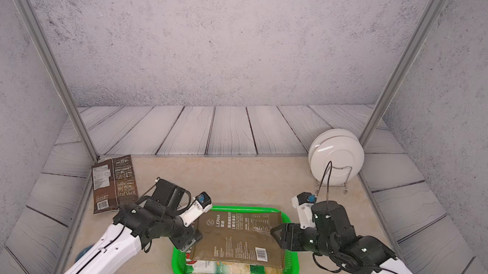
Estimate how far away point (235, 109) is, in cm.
108.4
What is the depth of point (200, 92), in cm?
103.0
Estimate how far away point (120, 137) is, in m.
1.20
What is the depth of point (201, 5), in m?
0.82
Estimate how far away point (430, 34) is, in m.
0.84
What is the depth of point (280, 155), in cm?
125.8
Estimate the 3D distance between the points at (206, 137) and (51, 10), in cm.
67.6
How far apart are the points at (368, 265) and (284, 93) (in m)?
0.71
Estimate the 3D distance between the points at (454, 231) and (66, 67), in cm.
130.4
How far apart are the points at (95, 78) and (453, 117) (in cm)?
112.6
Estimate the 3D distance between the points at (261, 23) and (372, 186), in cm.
80.5
